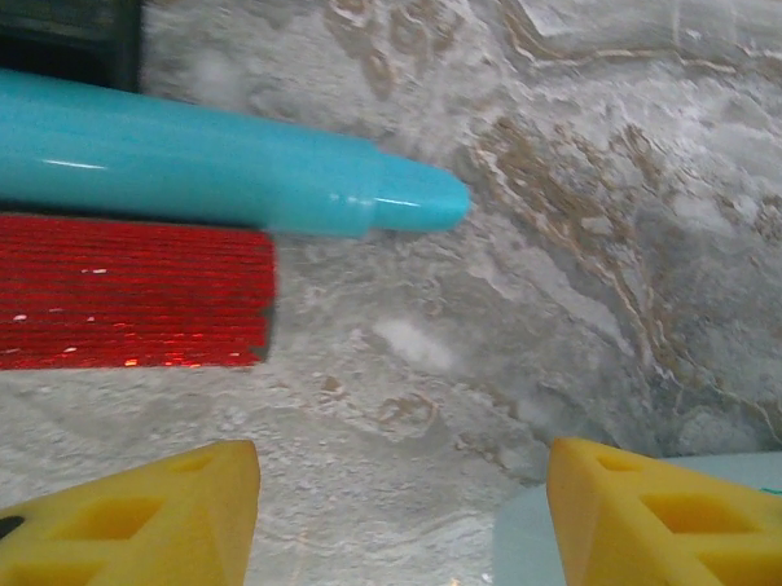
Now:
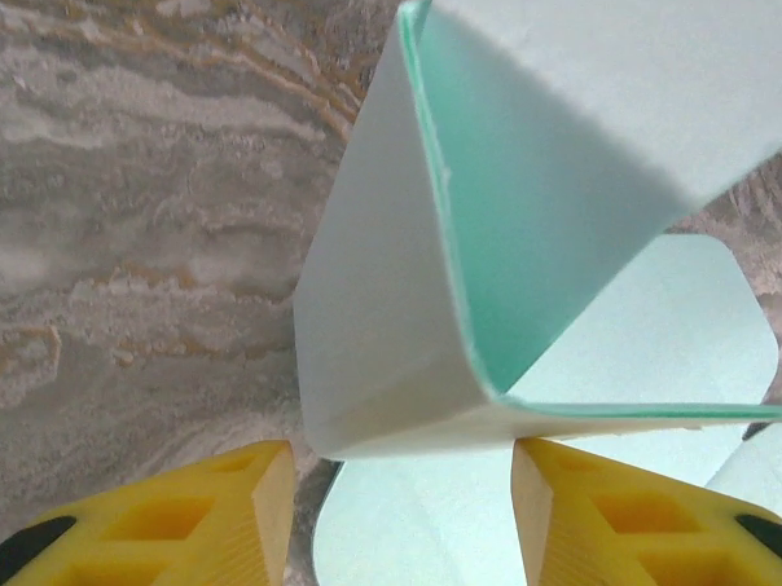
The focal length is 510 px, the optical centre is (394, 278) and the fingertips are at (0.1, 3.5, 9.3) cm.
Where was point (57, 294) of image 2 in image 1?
[447, 384]
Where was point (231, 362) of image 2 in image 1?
[510, 480]
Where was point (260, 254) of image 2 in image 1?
[559, 416]
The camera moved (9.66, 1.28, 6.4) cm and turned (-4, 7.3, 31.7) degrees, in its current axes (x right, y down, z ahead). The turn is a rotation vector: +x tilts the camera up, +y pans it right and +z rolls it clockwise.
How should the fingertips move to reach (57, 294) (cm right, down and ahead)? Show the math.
In image 1: (447, 384)
Lens distortion: small
Corrected for the turn = (447, 384) rotated by (4, -7.3, -31.7) degrees = (422, 323)
Disparity in x = 422 - 57 = 365 px
Pixels from centre = 422 - 394 = 28 px
Depth = (focal length * move right - pixels from centre * move ahead) / disparity = (510 * 9.66 - 28 * 6.4) / 365 = (4926.6 - 179.2) / 365 = 4747.4 / 365 = 13.0 cm
Right of the camera = (x - centre x) * depth / focal length = (57 - 394) * 13.0 / 510 = -8.6 cm
Down from the camera = (y - centre y) * depth / focal length = (294 - 278) * 13.0 / 510 = 0.4 cm
From the fingertips = (right, down, depth) - fingertips = (-8.6, 0.4, 13.0) - (0.1, 3.5, 9.3) = (-8.7, -3.1, 3.7) cm
Would the fingertips close on that exact spot? no
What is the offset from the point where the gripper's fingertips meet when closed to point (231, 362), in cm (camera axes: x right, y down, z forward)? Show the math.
In image 1: (510, 480)
Lens distortion: small
Corrected for the turn = (510, 480) rotated by (4, -7.3, -31.7) degrees = (519, 367)
Disparity in x = 519 - 231 = 288 px
Pixels from centre = 519 - 394 = 125 px
Depth = (focal length * move right - pixels from centre * move ahead) / disparity = (510 * 9.66 - 125 * 6.4) / 288 = (4926.6 - 800) / 288 = 4126.6 / 288 = 14.3 cm
Right of the camera = (x - centre x) * depth / focal length = (231 - 394) * 14.3 / 510 = -4.6 cm
Down from the camera = (y - centre y) * depth / focal length = (362 - 278) * 14.3 / 510 = 2.4 cm
From the fingertips = (right, down, depth) - fingertips = (-4.6, 2.4, 14.3) - (0.1, 3.5, 9.3) = (-4.7, -1.1, 5.0) cm
Would the fingertips close on that exact spot? no
